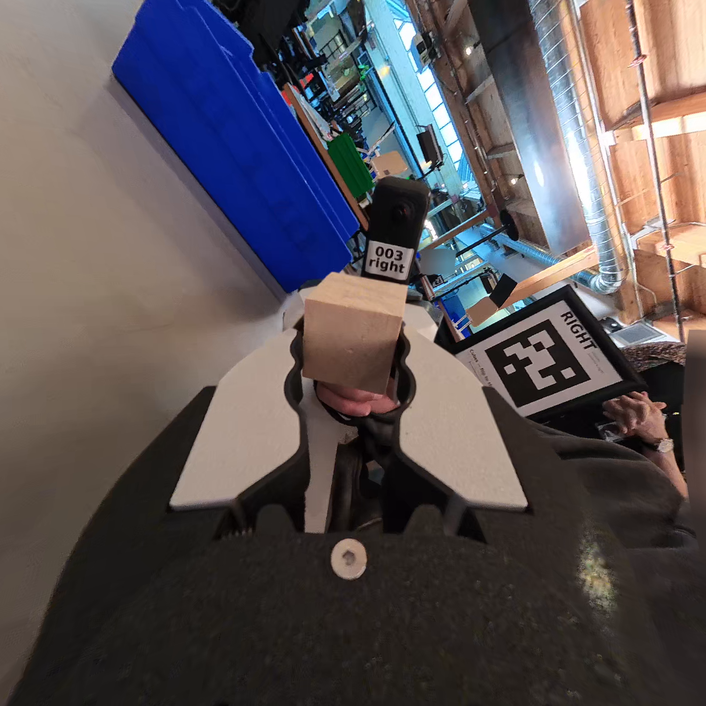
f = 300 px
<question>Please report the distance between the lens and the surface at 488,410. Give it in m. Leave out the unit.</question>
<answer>0.083</answer>
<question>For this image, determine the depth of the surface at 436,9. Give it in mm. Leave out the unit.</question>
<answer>4728</answer>
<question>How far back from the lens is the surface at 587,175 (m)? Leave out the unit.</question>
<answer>3.068</answer>
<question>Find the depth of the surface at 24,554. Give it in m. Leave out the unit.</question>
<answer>0.109</answer>
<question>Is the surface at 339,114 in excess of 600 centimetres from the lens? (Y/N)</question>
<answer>N</answer>
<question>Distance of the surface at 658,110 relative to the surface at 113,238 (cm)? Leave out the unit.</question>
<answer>433.7</answer>
